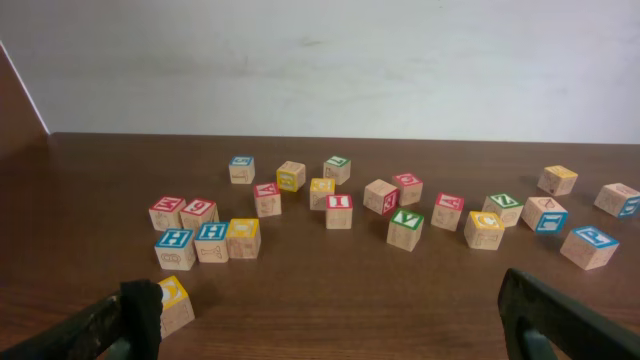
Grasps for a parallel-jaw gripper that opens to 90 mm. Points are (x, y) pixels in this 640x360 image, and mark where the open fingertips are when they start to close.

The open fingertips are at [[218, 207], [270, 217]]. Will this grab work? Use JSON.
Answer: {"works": false, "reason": "slips"}

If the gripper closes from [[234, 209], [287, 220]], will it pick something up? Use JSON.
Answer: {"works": false, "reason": "slips"}

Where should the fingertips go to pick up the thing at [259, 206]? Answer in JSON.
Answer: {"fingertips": [[247, 206], [287, 203]]}

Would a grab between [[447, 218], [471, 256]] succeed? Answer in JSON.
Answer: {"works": false, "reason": "slips"}

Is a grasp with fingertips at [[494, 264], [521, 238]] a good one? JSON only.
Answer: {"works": false, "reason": "slips"}

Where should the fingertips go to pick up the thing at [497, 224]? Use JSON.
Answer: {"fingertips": [[458, 229], [504, 238]]}

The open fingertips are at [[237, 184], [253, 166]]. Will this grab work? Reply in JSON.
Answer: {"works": true}

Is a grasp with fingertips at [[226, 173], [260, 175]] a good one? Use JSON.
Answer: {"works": true}

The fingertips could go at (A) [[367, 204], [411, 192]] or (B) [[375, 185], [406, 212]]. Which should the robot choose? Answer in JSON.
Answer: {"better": "B", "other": "finger_hits_object"}

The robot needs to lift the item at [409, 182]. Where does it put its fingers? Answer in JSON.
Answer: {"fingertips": [[362, 193], [385, 215]]}

